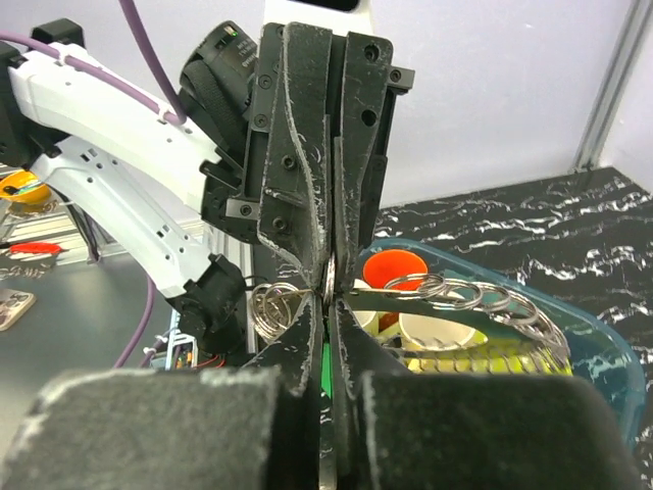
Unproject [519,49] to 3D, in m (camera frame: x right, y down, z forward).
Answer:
(0.325, -0.343, 0.680)

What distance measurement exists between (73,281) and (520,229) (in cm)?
79.8

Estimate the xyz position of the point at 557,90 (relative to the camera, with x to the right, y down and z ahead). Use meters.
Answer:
(0.427, -0.299, 0.743)

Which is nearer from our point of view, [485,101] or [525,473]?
[525,473]

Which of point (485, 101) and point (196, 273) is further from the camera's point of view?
point (485, 101)

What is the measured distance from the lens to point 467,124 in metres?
0.76

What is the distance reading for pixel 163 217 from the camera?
0.45 m

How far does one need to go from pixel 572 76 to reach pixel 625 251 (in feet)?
1.11

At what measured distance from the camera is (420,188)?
32.53 inches

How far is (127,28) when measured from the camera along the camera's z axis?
0.56m

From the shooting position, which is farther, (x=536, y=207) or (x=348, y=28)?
(x=536, y=207)

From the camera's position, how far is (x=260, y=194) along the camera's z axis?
194 mm

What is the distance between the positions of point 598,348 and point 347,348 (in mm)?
473

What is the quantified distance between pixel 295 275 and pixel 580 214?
20.43 inches

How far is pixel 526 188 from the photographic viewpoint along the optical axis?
0.78 meters

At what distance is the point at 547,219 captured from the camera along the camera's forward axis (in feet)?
2.32

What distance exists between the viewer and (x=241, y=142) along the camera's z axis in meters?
0.28

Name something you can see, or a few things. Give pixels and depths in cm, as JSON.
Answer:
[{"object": "tray", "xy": [592, 332], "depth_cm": 45.1}]
